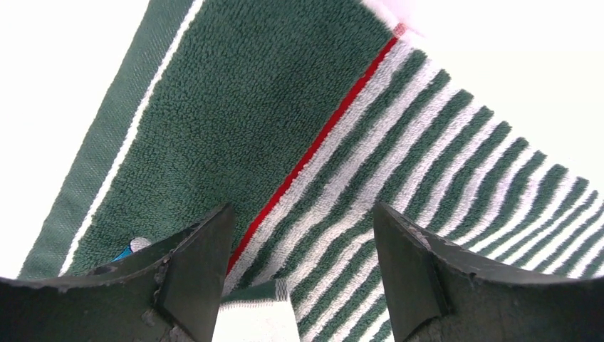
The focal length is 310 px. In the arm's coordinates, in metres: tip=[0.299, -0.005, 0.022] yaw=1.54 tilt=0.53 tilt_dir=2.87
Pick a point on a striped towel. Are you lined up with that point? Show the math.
Striped towel: at (280, 110)
Spot straight below the gripper: (300, 201)
Offset right in the picture ≈ -0.009 m
Offset up in the picture ≈ 0.047 m
Picture right, in the arm's axes = (cos(yaw), sin(yaw)) = (cos(1.54), sin(1.54)) = (0.031, 1.000)
Picture up, in the arm's axes = (-sin(yaw), cos(yaw)) = (-1.000, 0.031)
Move = offset right · picture right + offset up · picture up = -0.009 · (0.031, 1.000) + 0.047 · (-1.000, 0.031) = (-0.047, -0.008) m
New position = tip + move = (0.299, -0.005) + (-0.047, -0.008) = (0.252, -0.013) m
Distance to move = √((-0.047)² + (-0.008)²) = 0.048 m
Lined up (within 0.02 m)? 0.048 ≥ 0.02, so no
